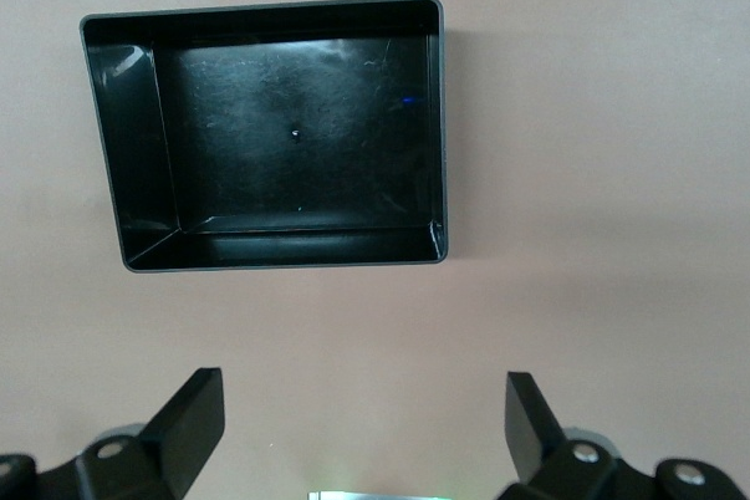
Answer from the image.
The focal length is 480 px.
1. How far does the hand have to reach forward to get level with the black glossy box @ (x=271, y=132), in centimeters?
I'd say 38.9 cm.
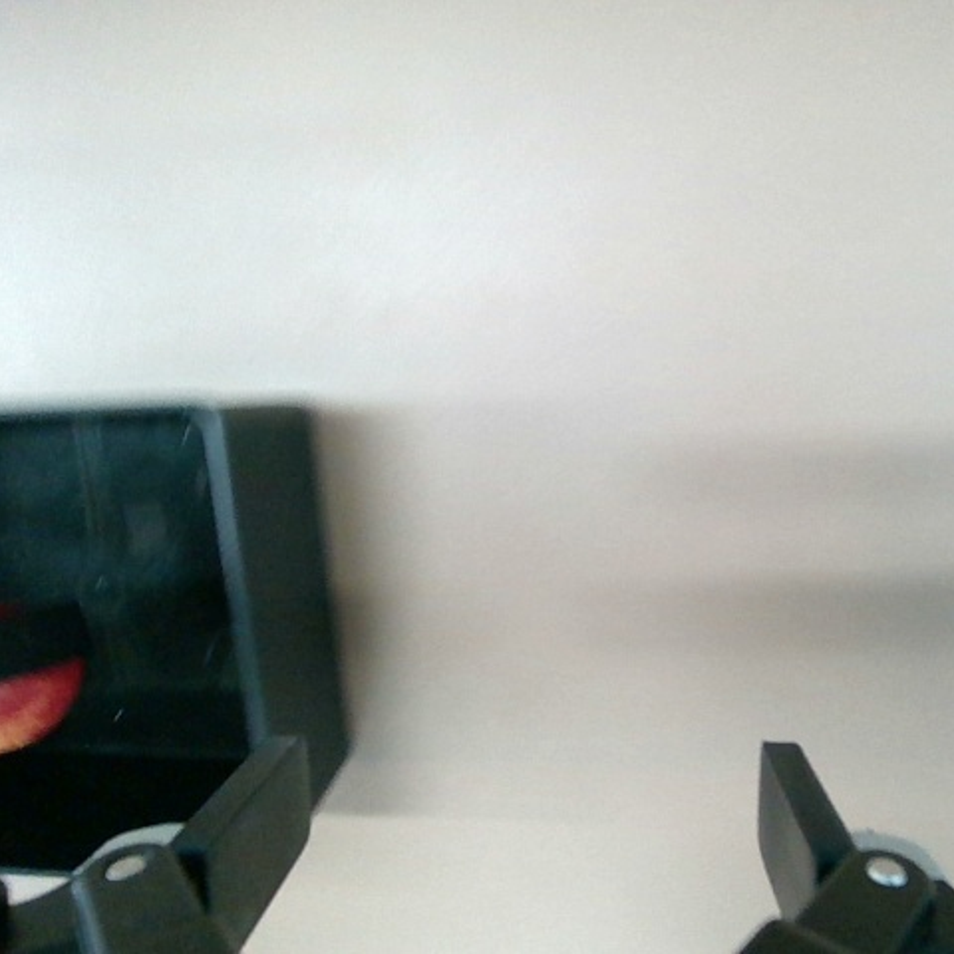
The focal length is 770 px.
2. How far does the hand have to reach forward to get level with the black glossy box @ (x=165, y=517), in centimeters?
I'd say 28.0 cm.
